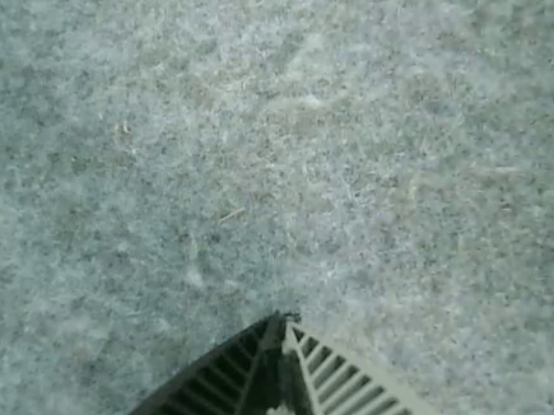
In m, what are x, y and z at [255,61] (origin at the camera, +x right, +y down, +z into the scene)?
(-0.005, -0.036, 0.146)

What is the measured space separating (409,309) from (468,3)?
0.255ft

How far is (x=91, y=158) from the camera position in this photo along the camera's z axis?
145 mm

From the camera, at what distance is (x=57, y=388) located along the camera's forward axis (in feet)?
0.445

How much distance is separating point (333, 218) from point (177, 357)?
0.161 ft

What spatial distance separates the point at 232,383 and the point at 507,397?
6.7 cm

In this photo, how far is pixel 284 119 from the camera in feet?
0.469

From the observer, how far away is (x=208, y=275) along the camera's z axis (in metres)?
0.138

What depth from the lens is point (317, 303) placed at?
135mm

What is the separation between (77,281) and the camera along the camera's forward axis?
14.0cm

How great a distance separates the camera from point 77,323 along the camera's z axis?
0.138 metres

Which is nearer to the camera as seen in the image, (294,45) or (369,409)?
(369,409)

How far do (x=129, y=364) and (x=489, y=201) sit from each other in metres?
0.094

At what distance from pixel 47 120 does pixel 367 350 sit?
96 millimetres

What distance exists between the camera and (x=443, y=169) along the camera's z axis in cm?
13.8

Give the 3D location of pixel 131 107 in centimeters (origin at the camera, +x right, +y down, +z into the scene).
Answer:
(-3.6, -2.4, 14.6)

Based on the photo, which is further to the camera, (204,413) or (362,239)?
(362,239)

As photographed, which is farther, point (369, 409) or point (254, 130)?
point (254, 130)

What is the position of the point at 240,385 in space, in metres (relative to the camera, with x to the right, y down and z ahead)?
(-0.007, 0.033, 0.105)

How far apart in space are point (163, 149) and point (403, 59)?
0.063 meters

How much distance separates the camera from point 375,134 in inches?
5.53
